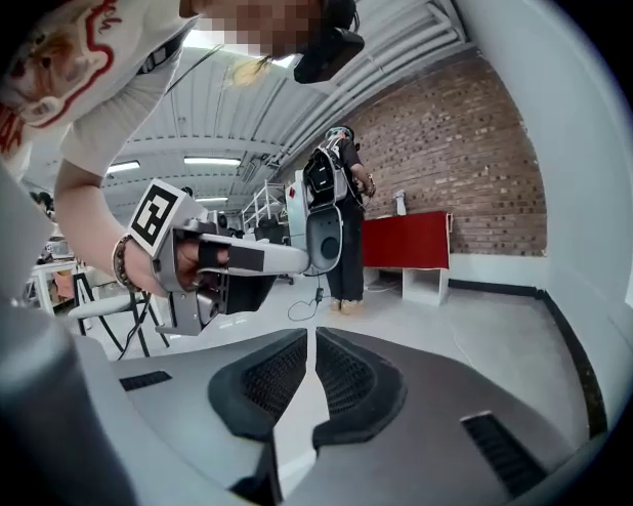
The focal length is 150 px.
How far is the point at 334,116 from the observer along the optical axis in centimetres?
199.0

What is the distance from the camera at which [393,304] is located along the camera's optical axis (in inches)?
47.86

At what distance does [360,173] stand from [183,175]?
493.9 centimetres

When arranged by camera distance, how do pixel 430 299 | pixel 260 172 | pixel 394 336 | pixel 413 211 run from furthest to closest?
pixel 260 172
pixel 413 211
pixel 430 299
pixel 394 336

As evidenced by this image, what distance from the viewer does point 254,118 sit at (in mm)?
2115

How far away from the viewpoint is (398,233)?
3.884ft

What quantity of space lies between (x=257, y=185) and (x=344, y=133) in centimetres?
446.6

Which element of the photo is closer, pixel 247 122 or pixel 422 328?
pixel 422 328

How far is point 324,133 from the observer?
7.945 feet

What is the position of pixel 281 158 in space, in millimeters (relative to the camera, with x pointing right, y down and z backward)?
(-800, -2174, -3136)

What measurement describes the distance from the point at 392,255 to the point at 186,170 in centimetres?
502.8

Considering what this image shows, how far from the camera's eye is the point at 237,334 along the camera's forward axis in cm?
95.1

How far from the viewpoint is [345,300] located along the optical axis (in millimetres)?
1177

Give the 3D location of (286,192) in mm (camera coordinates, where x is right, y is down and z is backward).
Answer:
(-519, -1053, -2517)

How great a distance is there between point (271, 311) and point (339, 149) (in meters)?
1.451

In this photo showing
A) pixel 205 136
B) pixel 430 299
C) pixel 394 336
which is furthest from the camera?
pixel 205 136

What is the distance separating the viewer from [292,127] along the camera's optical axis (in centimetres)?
260.9

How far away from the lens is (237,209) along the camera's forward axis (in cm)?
539.1

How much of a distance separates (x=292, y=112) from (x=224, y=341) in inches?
134.93

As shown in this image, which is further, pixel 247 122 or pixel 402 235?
pixel 247 122

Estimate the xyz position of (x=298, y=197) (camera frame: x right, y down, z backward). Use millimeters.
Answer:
(-271, -853, -2255)

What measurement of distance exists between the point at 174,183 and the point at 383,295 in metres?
5.800

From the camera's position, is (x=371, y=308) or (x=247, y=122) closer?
(x=371, y=308)
